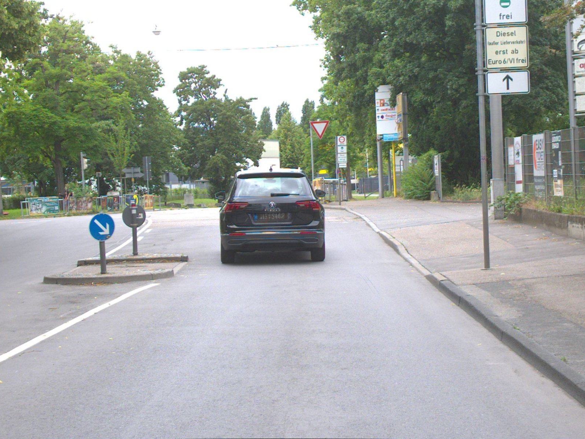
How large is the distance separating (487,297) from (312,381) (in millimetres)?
5339

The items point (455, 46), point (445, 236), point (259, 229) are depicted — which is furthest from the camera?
point (455, 46)

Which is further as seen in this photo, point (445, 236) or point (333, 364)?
point (445, 236)

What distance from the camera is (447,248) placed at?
2277 cm

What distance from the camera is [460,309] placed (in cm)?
1459

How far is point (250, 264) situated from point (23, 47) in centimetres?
1539

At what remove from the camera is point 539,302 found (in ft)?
44.9

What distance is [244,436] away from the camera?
762 cm

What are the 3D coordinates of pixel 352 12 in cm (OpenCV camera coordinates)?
(266, -905, 5525)

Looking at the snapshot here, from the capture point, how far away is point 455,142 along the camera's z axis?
155 ft

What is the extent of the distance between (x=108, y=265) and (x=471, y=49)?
25058mm

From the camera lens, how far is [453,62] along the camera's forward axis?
142 ft

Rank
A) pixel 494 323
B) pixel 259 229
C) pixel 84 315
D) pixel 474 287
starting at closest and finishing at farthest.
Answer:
pixel 494 323 < pixel 84 315 < pixel 474 287 < pixel 259 229

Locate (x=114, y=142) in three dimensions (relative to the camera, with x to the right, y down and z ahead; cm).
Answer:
(-1057, -458, 7449)

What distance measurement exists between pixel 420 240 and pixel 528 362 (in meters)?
14.3

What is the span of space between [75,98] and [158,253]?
171ft

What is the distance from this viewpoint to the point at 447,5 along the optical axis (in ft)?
136

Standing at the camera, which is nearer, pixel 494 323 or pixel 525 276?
pixel 494 323

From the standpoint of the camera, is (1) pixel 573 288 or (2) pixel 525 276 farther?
(2) pixel 525 276

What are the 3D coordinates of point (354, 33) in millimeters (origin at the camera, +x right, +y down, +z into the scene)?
(2753, -8255, 56061)

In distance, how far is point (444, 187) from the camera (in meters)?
44.6

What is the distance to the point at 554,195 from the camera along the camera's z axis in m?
24.6

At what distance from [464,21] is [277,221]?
22646 mm
